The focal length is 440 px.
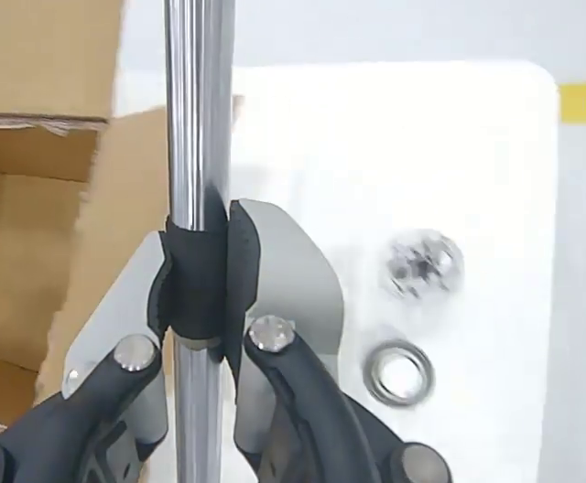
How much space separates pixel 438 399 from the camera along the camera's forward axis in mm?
384

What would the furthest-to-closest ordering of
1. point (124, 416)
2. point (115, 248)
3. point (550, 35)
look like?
point (550, 35), point (115, 248), point (124, 416)

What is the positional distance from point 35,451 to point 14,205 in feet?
1.692

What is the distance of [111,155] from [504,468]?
1.223ft

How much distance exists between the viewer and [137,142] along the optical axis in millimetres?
283

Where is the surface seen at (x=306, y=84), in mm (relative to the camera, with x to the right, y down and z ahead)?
(11, -155, 456)

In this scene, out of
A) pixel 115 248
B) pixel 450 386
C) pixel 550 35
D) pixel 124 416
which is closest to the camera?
pixel 124 416

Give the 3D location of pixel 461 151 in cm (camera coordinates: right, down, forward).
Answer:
(14.5, -7.6, 41.6)

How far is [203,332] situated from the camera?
12.6cm

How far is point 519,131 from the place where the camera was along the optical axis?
16.17 inches

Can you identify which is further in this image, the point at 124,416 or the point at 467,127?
the point at 467,127

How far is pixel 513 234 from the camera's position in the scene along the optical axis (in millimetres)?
396

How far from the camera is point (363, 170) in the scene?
0.429 m

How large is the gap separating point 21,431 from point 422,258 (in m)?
0.314

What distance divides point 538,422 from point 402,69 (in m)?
0.316

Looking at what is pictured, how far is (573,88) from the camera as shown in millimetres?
996

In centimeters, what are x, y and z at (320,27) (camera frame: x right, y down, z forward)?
(6.7, -53.8, 113.8)

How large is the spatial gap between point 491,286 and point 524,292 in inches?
0.95

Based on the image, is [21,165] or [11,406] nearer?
[11,406]

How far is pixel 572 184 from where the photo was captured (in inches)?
37.19

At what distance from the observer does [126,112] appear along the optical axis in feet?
1.608

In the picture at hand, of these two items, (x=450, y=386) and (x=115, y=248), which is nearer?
(x=115, y=248)

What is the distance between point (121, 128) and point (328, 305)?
249mm
